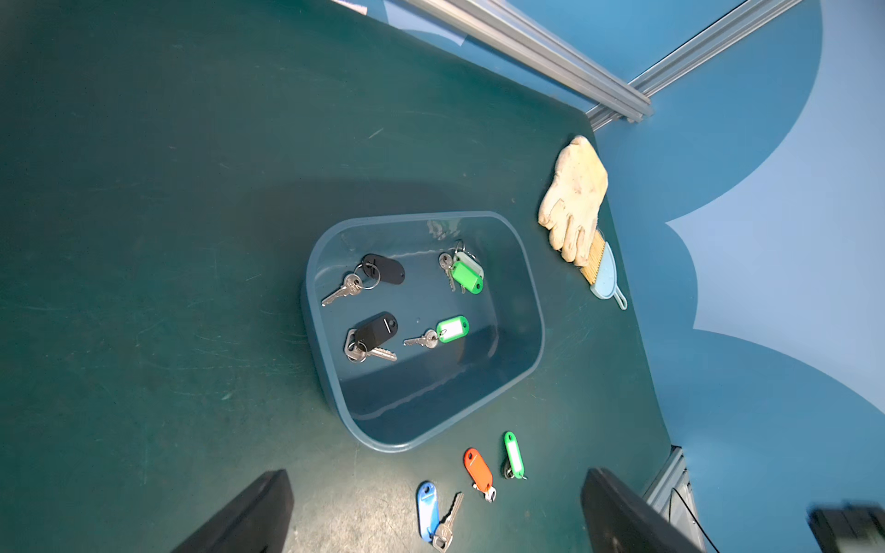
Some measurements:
How far does the arm still need to advance before the fingertips are even with the black-tagged key at x=388, y=266? A rough figure will do. Spell it out. Twenty-two centimetres
How far does the camera sit from the green-tagged key at x=514, y=469? A rough figure will do. Spell it out. Thirty-six centimetres
Does the end effector need a leftward or rightward shift to align with the black-tagged key at x=388, y=266? Left
I'm the arm. In my wrist camera, how far is the green-tagged key at x=514, y=469 above or below where I'm pointing? A rough figure will do. Spell it out. Twenty-five centimetres down
quick check: the green-tagged key at x=514, y=469 left or right of the tool tip Right
